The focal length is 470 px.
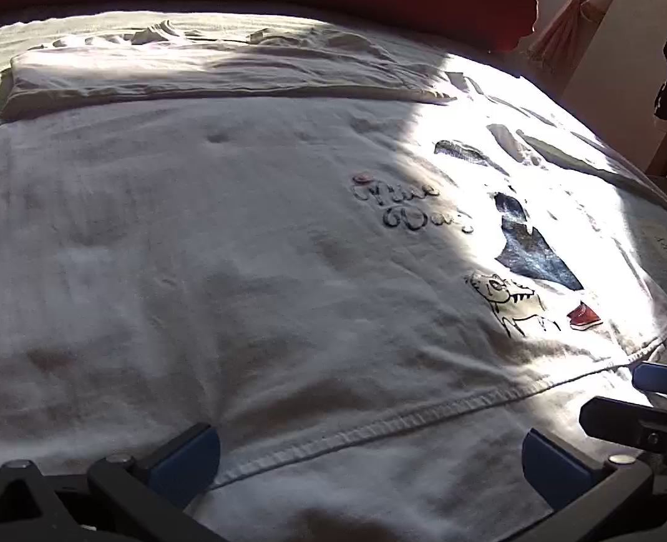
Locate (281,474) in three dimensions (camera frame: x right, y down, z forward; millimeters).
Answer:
(-17, 63, 137)

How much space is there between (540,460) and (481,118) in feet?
1.318

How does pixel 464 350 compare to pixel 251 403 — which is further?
pixel 464 350

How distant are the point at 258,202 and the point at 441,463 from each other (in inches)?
6.09

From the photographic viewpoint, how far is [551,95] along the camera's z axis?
179.5cm

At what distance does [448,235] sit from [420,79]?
0.940 ft

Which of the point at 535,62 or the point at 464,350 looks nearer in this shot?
the point at 464,350

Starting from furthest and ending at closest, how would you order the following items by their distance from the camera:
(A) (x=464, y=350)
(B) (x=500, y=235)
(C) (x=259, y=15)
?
1. (C) (x=259, y=15)
2. (B) (x=500, y=235)
3. (A) (x=464, y=350)

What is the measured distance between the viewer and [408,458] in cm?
15.2

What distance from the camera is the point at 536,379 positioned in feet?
0.658

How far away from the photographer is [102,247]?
0.188 metres

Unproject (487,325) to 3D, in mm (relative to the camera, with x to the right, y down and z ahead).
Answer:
(74, 25, 214)

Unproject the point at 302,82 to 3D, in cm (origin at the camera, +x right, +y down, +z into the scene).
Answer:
(-2.7, -15.8, 36.7)

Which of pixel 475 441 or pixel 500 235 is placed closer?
pixel 475 441

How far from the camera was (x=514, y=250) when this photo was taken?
0.269 meters

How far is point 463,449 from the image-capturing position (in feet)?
0.525

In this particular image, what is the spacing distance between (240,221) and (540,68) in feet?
6.928

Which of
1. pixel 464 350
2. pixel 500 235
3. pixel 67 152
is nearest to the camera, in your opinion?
pixel 464 350

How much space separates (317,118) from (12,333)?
0.248m

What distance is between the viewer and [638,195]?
48.1cm

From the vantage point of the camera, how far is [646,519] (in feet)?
0.214

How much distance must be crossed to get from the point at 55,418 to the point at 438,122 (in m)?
0.360

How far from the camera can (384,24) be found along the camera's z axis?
0.751 meters
